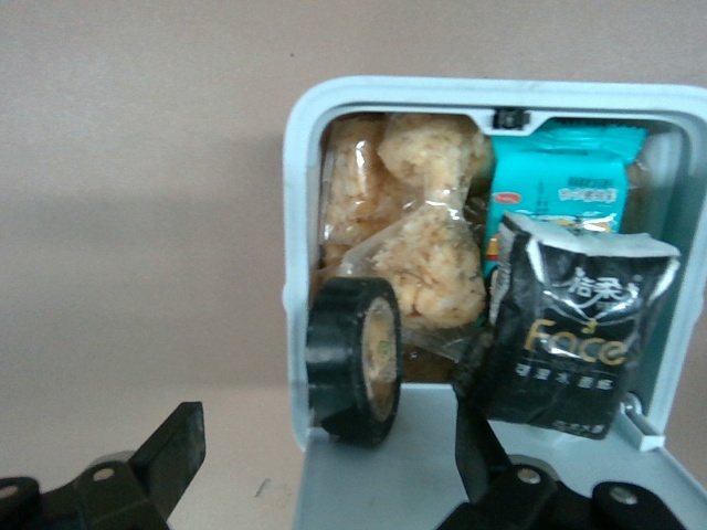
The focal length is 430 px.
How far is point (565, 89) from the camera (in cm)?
13.3
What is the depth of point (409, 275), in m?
0.165
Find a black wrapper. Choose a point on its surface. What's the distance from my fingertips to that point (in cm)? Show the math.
Where the fingertips would meet: pixel (330, 431), depth ≈ 16.4 cm
Black wrapper: pixel (580, 330), depth ≈ 14.3 cm
Forward = object depth − fingertip depth = 14.3 − 16.4 = -2.1 cm
Right of the fingertips ≈ 8.5 cm
Down from the fingertips ≈ -4.2 cm
Total distance = √(forward² + right² + down²) = √((-2.1)² + 8.5² + (-4.2)²) = 9.7 cm
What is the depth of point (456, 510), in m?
0.085
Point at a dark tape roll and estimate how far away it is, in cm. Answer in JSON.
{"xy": [354, 359], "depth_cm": 14.3}
